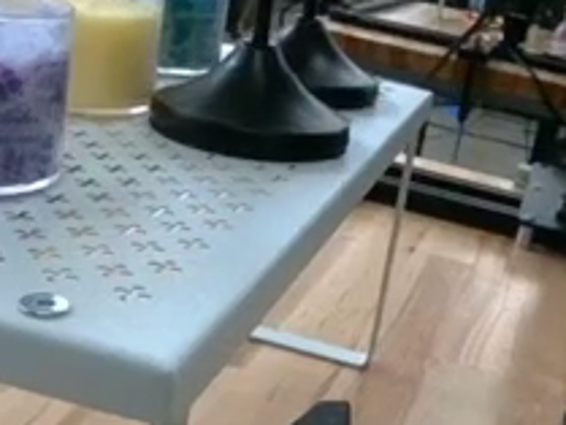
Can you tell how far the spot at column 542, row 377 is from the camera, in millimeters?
522 millimeters

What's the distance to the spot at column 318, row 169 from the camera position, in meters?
0.301 meters

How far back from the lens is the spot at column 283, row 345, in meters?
0.515 meters

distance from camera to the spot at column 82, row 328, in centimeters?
17.4 centimeters

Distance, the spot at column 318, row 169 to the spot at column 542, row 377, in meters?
0.291 meters

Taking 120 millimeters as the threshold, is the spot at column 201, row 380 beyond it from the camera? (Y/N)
Y

